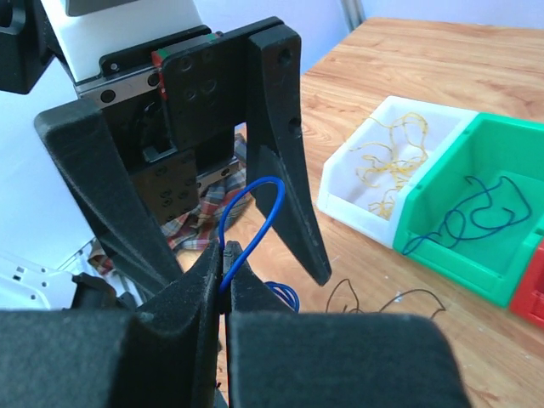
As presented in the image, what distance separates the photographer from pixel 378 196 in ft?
1.694

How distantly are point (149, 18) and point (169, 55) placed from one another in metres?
0.017

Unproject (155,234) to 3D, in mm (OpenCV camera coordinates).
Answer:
(-49, 13, 148)

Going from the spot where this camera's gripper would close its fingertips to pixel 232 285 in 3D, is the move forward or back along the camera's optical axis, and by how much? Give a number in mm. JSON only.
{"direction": "back", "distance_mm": 51}

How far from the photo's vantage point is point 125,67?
5.55 inches

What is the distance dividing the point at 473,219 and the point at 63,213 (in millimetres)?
689

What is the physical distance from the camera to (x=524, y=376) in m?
0.338

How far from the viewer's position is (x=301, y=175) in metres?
0.180

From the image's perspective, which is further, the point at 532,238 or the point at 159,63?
the point at 532,238

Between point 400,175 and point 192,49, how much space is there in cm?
43.6

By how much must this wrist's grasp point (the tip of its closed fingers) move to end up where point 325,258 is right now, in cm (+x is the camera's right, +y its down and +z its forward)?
(4.6, 0.9, 4.1)

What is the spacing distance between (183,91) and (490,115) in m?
0.397

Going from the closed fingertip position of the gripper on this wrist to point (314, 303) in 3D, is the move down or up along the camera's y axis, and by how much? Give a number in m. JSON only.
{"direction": "down", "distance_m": 0.105}

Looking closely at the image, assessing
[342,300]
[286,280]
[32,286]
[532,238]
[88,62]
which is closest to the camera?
[88,62]

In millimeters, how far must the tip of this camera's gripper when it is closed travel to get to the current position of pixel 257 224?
431

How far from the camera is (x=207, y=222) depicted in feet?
1.959

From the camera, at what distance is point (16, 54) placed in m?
0.177

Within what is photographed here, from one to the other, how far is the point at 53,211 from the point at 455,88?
0.736 m

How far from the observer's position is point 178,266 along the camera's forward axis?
0.155 meters

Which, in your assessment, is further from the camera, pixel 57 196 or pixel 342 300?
pixel 57 196

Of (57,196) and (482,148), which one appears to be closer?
(482,148)

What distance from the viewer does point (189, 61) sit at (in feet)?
0.471

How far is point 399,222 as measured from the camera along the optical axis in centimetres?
41.7

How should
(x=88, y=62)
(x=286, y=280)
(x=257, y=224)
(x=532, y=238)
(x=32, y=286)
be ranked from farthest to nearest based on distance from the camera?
(x=257, y=224) > (x=286, y=280) > (x=32, y=286) > (x=532, y=238) > (x=88, y=62)

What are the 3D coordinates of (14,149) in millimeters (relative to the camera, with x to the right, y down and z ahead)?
(-440, -94, 584)

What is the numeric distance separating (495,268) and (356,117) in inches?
13.27

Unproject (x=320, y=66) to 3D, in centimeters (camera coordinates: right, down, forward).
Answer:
(10.2, -29.6, 79.5)
